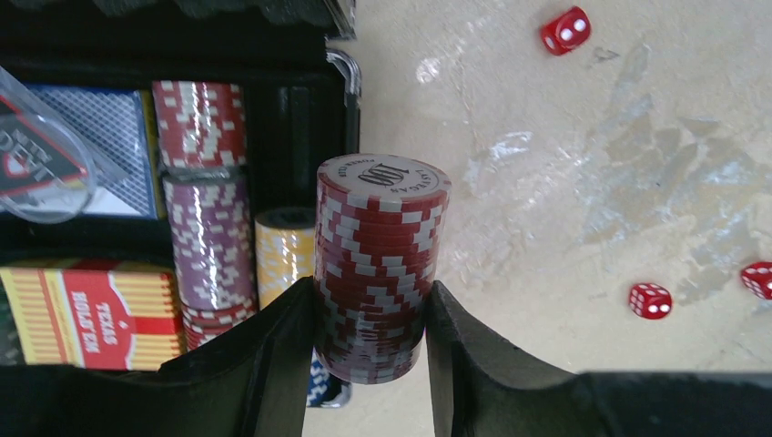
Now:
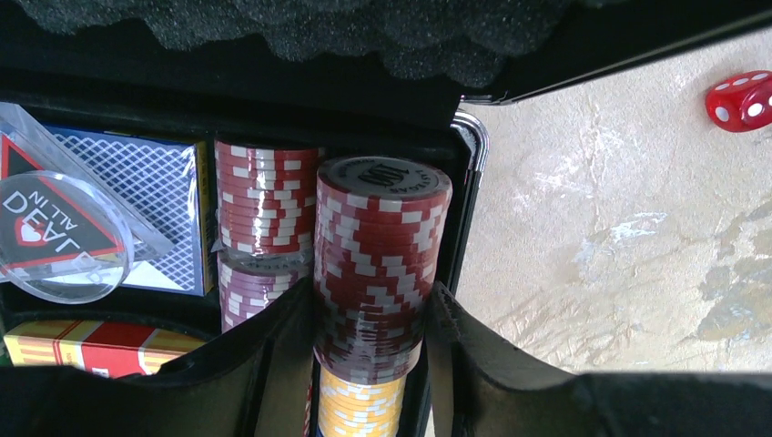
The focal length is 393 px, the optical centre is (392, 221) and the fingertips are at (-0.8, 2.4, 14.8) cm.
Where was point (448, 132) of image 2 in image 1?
[324, 64]
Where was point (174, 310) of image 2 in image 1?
[137, 242]
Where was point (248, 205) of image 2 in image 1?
[177, 127]
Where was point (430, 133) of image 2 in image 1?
[310, 65]
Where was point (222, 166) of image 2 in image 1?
[158, 101]
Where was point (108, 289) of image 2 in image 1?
[77, 209]
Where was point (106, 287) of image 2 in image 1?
[76, 207]
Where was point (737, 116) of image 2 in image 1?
[557, 42]
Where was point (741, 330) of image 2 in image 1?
[615, 231]
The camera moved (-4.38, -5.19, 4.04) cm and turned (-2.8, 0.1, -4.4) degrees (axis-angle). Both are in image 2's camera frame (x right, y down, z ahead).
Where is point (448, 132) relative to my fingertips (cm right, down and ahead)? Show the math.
In image 1: (324, 64)
Lens distortion: small
Without the rotation = (324, 64) rotated by (2.8, -0.1, 4.4) degrees = (335, 36)
Parallax in x = 335 − 448 = -113 px
Pixels from centre = 335 − 392 = -57 px
Depth = (focal length × move right − pixels from centre × move ahead) ÷ parallax = (393 × (-4.38) − (-57) × 4.04) ÷ (-113) = (-1721.34 − (-230.28)) ÷ (-113) = -1491.06 ÷ (-113) = 13.2 cm
Right of the camera = (x − centre x) × depth ÷ focal length = (448 − 392) × 13.2 ÷ 393 = 1.9 cm
Down from the camera = (y − centre y) × depth ÷ focal length = (132 − 221) × 13.2 ÷ 393 = -3.0 cm
Offset = (right, down, depth) − fingertips = (1.9, -3.0, 13.2) − (-0.8, 2.4, 14.8) = (2.7, -5.4, -1.6) cm
Between the fingers? no
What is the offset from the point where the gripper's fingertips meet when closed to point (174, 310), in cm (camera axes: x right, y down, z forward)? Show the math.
In image 1: (137, 242)
Lens distortion: small
Without the rotation = (137, 242) rotated by (2.8, -0.1, 4.4) degrees = (136, 203)
Parallax in y = 203 − 310 = -107 px
Pixels from centre = 203 − 221 = -18 px
Depth = (focal length × move down − pixels from centre × move ahead) ÷ parallax = (393 × (-5.19) − (-18) × 4.04) ÷ (-107) = (-2039.67 − (-72.72)) ÷ (-107) = -1966.95 ÷ (-107) = 18.4 cm
Right of the camera = (x − centre x) × depth ÷ focal length = (174 − 392) × 18.4 ÷ 393 = -10.2 cm
Down from the camera = (y − centre y) × depth ÷ focal length = (310 − 221) × 18.4 ÷ 393 = 4.2 cm
Offset = (right, down, depth) − fingertips = (-10.2, 4.2, 18.4) − (-0.8, 2.4, 14.8) = (-9.4, 1.8, 3.6) cm
Between the fingers? no
